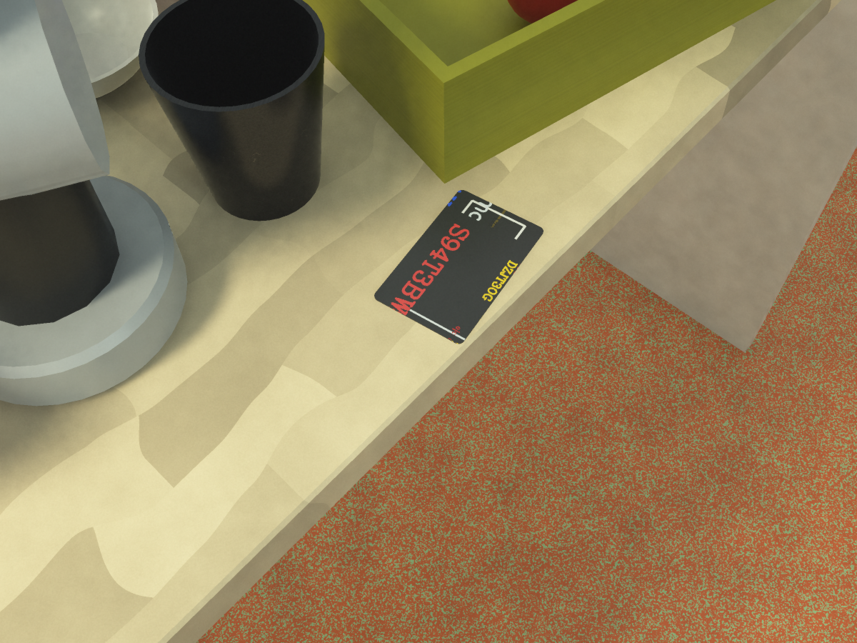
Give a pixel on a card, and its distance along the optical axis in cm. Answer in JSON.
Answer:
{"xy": [459, 266], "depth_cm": 49.1}

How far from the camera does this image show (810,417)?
1323 mm

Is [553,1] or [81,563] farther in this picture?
[553,1]

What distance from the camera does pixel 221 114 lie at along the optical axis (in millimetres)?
425

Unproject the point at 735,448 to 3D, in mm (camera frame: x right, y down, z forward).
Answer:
(428, 176, 1300)

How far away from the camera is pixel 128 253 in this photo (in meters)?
0.457

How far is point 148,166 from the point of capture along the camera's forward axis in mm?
533

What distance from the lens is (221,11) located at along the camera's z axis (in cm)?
47.6

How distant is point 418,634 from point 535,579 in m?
0.165

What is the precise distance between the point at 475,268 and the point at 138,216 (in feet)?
0.567

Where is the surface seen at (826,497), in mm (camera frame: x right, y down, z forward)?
(536, 237, 1259)

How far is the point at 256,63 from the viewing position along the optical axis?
0.502m

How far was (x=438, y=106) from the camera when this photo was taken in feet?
1.566

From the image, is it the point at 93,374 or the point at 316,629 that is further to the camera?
the point at 316,629

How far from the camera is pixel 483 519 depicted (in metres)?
1.252

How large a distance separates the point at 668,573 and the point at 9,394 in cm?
96.5

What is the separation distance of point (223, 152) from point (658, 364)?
3.379ft

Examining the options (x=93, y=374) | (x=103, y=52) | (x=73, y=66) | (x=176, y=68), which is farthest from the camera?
(x=103, y=52)
